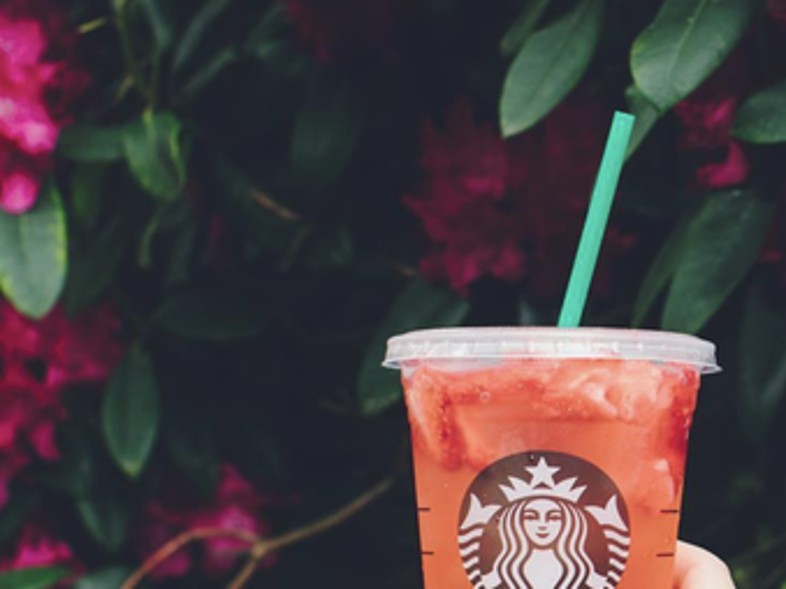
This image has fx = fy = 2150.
Prompt: For this image, determine the depth of the plastic cup at x=548, y=495. Answer in m. Answer in JSON.
Response: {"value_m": 0.638}

Prompt: Find the distance between the spot at pixel x=583, y=367 and the camera. Answer in m. Answer in JSON.
Response: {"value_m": 0.638}

Prompt: Given the spot at pixel x=279, y=386 and the green straw at x=597, y=221, return the one farther from the camera. Answer in JSON.
Response: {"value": "spot at pixel x=279, y=386"}

Prompt: Distance of the plastic lid at x=548, y=346 from the lens in m? Answer in JSON.
Response: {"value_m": 0.634}

